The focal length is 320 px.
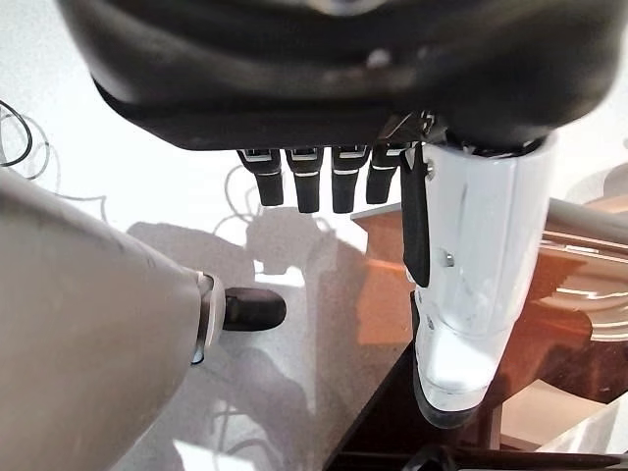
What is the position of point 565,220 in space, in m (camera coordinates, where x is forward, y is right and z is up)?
(0.229, 0.177, 0.008)

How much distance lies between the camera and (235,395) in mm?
455

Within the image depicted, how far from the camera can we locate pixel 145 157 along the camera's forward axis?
50.8 centimetres

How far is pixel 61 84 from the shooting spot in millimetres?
501

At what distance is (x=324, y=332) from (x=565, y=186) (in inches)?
23.78

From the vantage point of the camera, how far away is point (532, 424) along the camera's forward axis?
0.534 meters

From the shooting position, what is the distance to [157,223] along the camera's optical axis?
49.0 cm

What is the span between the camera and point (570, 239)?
232 millimetres

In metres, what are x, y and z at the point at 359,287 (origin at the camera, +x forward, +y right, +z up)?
(0.538, 0.064, -0.097)

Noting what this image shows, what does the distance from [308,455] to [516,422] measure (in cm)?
36.5

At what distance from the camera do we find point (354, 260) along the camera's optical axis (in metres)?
0.546

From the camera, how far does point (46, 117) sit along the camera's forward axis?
487 millimetres

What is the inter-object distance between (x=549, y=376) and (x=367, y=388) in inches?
11.77

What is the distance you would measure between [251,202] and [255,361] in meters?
0.251

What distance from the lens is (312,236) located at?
1.768 ft

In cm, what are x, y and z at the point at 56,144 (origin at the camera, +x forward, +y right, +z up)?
(48.2, -41.0, 13.2)

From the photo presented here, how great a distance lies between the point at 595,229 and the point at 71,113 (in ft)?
2.236

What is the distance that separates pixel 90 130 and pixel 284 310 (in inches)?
16.45
